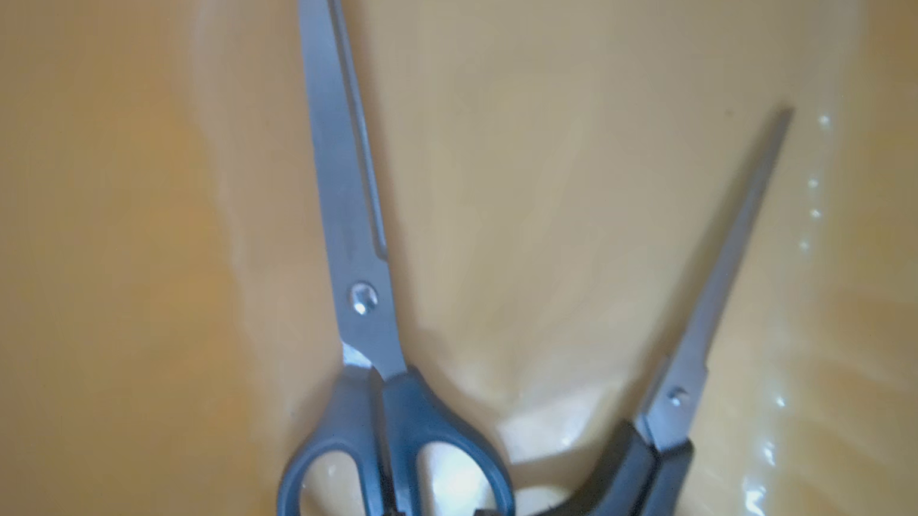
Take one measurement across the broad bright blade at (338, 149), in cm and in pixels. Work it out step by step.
Real size ≈ 1.3 cm
Endpoints: (314, 153), (368, 145)
Apparent size = √((368 - 314)² + (153 - 145)²) = 55 px
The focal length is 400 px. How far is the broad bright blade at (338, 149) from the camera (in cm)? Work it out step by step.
Distance from the camera = focal length · real size / apparent size = 400 · 1.3 / 55 = 9.5 cm
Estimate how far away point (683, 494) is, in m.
0.13
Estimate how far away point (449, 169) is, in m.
0.10
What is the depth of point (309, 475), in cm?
12.9
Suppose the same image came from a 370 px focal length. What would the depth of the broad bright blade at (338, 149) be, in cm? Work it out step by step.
Distance from the camera = focal length · real size / apparent size = 370 · 1.3 / 55 = 8.7 cm
